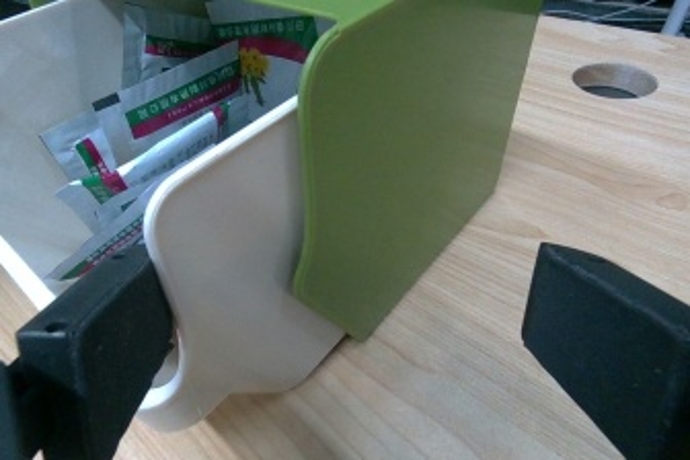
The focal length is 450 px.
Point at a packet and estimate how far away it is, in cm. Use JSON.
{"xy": [167, 35], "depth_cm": 17.4}
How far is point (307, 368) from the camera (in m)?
0.17
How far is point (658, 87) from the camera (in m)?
0.29
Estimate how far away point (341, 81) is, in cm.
9.8
